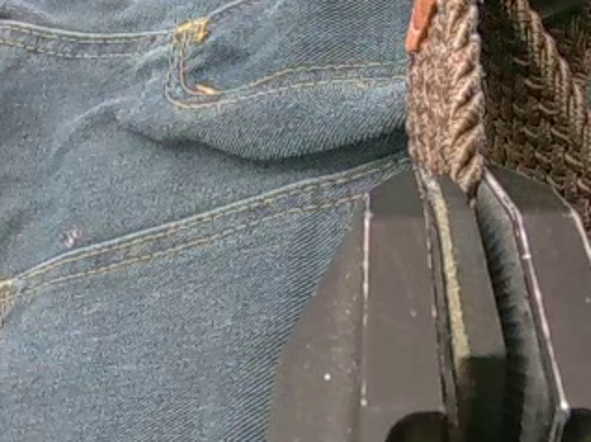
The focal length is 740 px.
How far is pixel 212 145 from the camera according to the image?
0.216 meters

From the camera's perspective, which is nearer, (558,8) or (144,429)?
(558,8)

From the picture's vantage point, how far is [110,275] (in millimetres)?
230

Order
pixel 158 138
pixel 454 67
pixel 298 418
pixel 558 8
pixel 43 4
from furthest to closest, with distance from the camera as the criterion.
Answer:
pixel 43 4 → pixel 158 138 → pixel 558 8 → pixel 454 67 → pixel 298 418

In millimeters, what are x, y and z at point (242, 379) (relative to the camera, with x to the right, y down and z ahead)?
(-12, 38, 185)

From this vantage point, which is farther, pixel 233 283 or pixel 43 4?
pixel 43 4

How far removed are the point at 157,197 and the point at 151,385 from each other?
5.6cm

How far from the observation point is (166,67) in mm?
243

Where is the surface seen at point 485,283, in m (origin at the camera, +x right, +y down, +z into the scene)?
(0.018, 0.006, 0.069)

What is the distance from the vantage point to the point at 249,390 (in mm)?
182

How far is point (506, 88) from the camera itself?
118 millimetres

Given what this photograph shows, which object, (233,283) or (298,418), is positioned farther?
(233,283)

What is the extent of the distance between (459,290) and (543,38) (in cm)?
6.8

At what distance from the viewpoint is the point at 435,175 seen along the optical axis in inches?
3.43

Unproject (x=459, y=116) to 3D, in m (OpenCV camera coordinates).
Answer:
(0.021, -0.014, 0.092)

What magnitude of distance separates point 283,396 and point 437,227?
0.94 inches

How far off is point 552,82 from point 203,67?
137 mm

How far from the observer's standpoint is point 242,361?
18.7cm

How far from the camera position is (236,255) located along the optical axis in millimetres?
199

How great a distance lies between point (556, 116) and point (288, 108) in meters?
0.097

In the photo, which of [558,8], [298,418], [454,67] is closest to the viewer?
[298,418]

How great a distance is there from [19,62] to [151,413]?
0.160 m

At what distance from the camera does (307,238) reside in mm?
187
